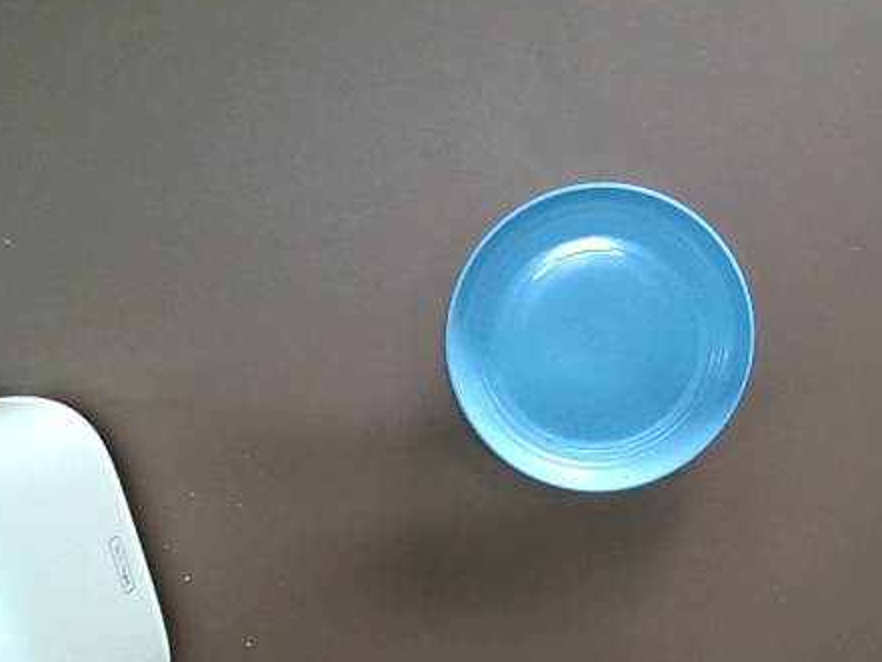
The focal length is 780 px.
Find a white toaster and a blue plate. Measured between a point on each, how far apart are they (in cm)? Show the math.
White toaster: at (1, 507), depth ≈ 40.0 cm
Blue plate: at (601, 321), depth ≈ 51.4 cm
Offset across the image ≈ 34.3 cm
Depth offset = 51.4 - 40.0 = 11.4 cm
Total distance = sqrt(offset across the image^2 + depth offset^2) = sqrt(34.3^2 + 11.4^2) = 36.1 cm
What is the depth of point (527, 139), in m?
0.493
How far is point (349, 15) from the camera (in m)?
0.473
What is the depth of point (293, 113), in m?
0.484
